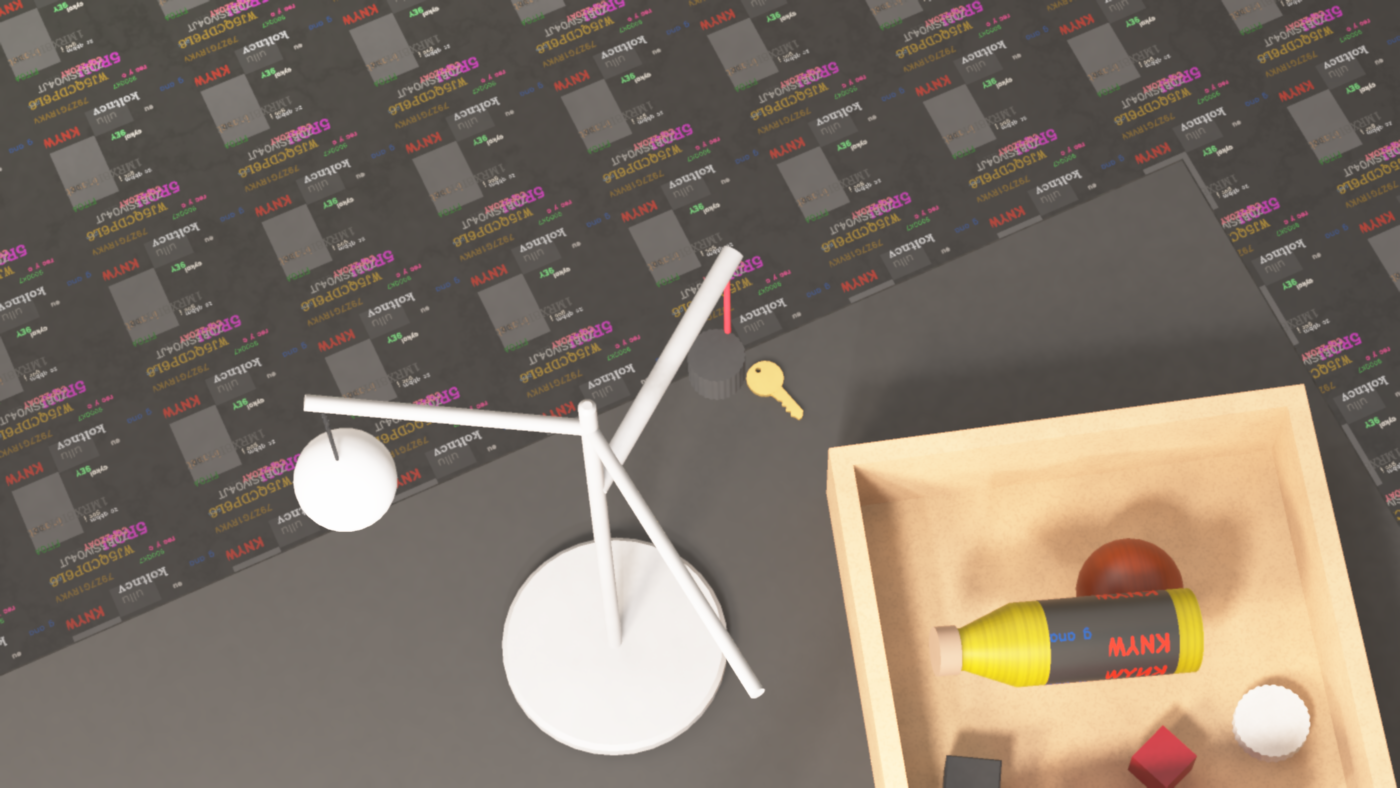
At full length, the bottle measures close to 0.17 m.
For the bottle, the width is 0.05 m.
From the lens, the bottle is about 2.02 m away.
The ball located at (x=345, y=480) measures 0.06 m across.
